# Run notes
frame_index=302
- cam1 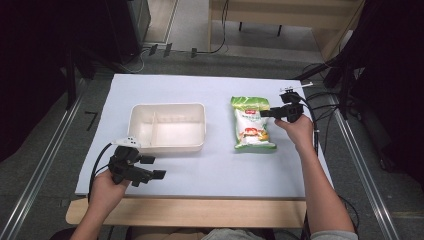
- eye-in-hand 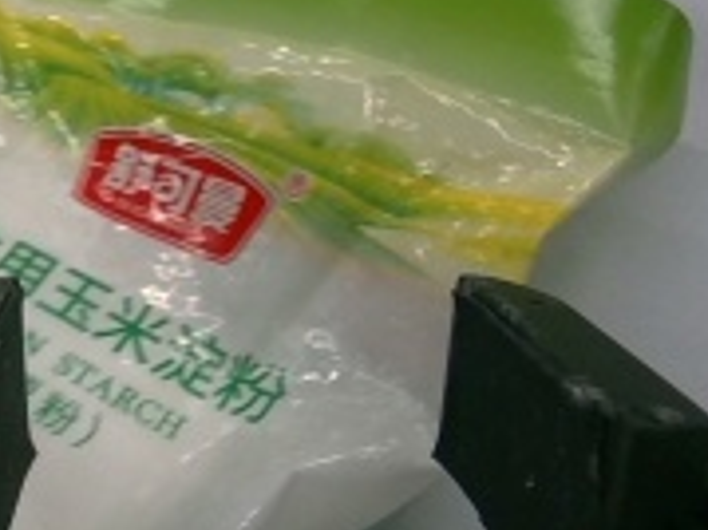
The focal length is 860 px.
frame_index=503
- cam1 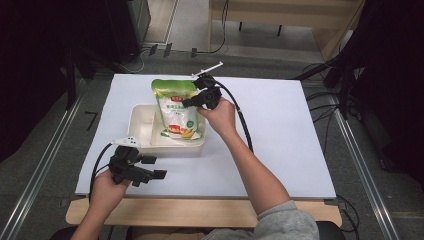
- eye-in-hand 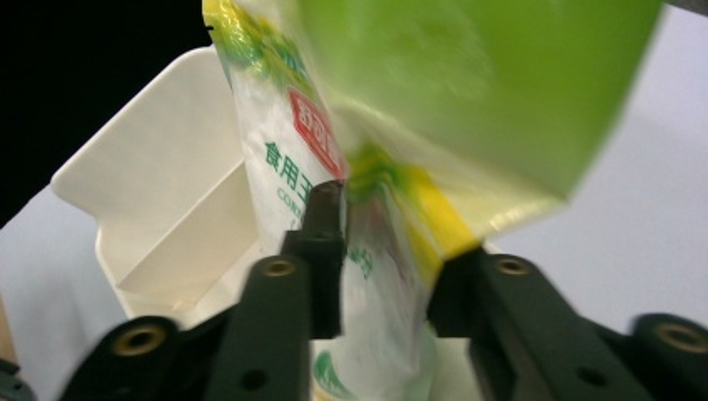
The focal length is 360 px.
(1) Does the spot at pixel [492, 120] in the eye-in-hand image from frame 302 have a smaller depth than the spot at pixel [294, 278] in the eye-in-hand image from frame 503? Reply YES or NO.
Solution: NO.
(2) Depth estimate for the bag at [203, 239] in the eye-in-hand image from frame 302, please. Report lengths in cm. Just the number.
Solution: 16
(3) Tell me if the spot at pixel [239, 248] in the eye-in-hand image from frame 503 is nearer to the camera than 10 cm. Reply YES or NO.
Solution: NO.
